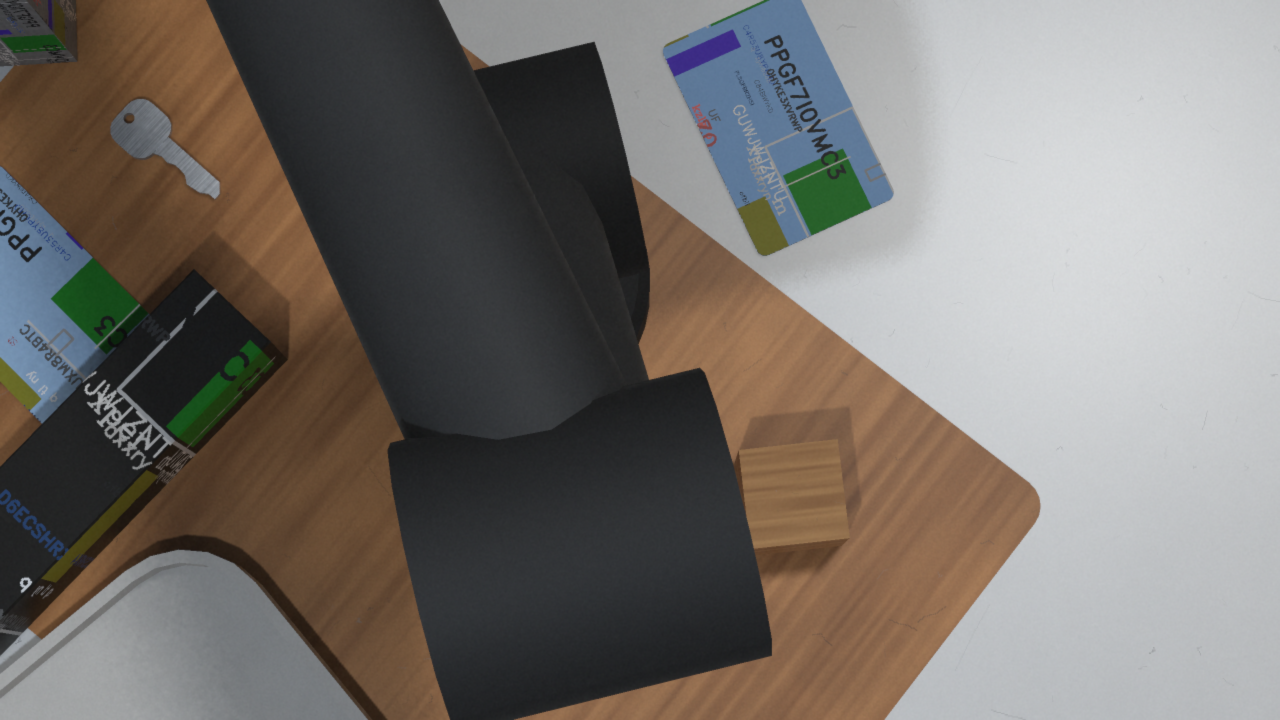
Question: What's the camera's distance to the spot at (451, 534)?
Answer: 545 mm.

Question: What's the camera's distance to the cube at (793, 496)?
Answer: 849 mm.

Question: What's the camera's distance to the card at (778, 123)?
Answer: 903 mm.

